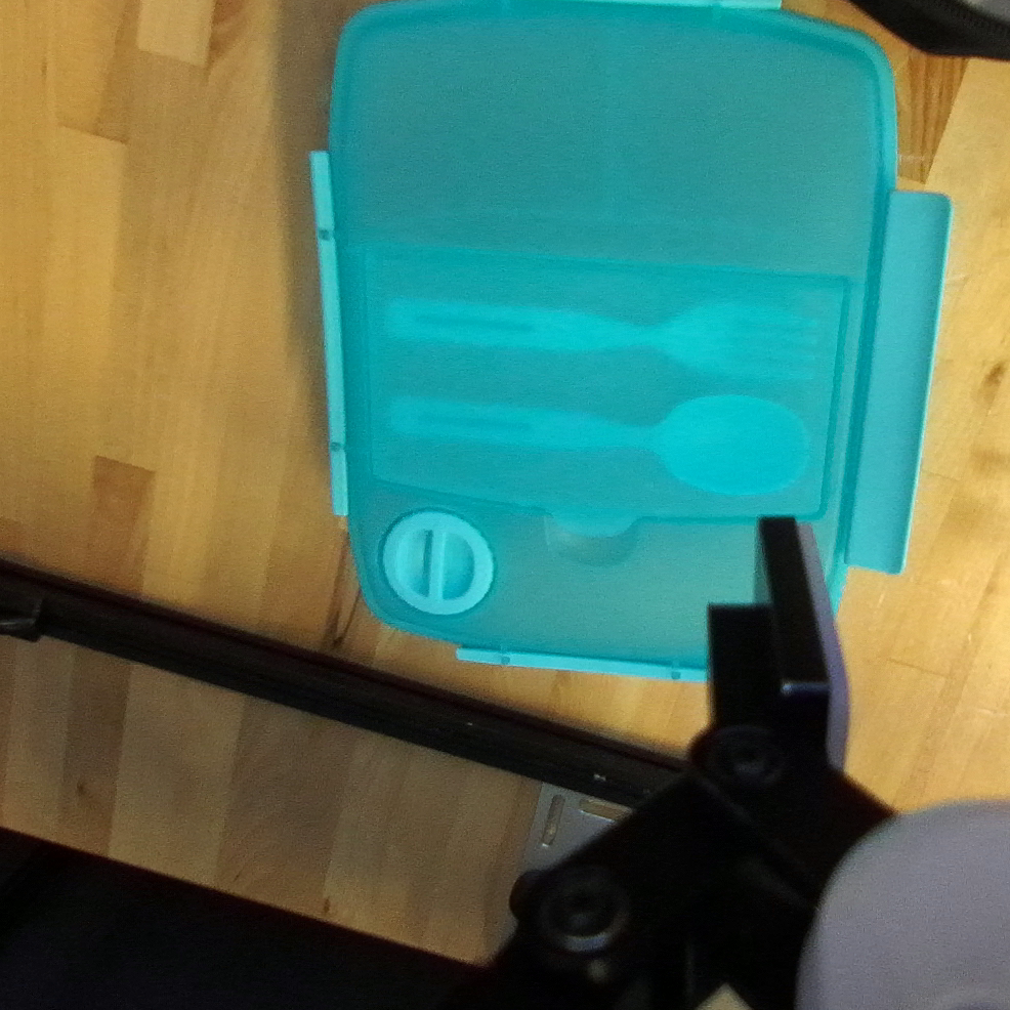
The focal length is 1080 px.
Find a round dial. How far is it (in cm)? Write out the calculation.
Position in the image: (439, 564)
Edge pixels: (381, 553), (494, 572)
Size in pixels = sqrt((494 - 381)**2 + (572 - 553)**2) = 115 px
Physical size ~ 4.2 cm
Distance from the camera = focal length * physical size / size in pixels = 1080 * 4.2 / 115 = 39.4 cm
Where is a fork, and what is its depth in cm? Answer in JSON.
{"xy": [612, 328], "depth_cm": 36.1}
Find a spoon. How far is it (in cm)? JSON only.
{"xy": [734, 442], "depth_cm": 37.0}
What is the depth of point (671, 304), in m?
0.36
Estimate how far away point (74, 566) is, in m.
0.50
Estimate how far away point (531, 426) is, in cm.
37.6
